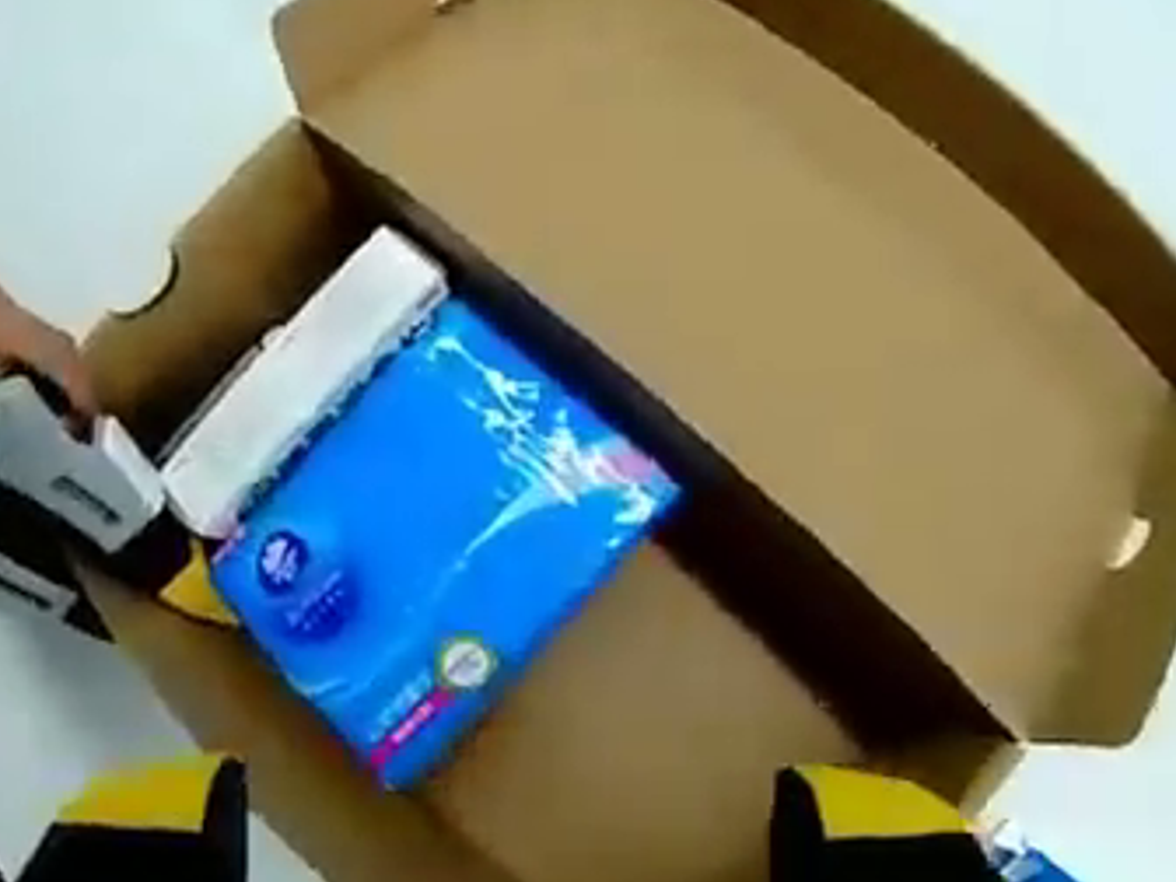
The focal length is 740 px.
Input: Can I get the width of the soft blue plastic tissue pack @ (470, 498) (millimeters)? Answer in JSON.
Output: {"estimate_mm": 123}
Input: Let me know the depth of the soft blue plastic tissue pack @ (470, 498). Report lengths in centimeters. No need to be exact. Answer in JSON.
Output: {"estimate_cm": 22}
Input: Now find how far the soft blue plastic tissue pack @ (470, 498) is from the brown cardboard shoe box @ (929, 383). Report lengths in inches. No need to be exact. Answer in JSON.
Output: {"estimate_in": 6}
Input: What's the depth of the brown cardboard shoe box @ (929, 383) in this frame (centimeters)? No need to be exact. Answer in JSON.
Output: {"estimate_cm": 18}
